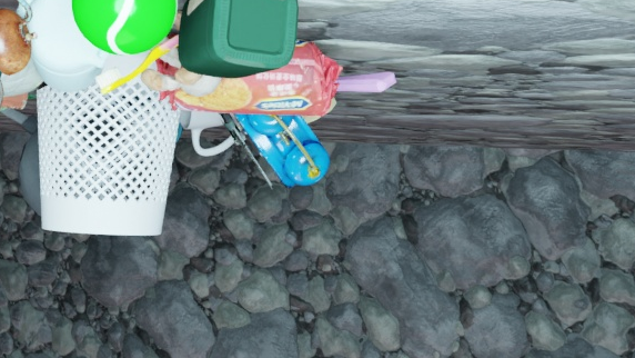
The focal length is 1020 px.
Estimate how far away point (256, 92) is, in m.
0.931
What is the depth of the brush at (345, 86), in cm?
115.5
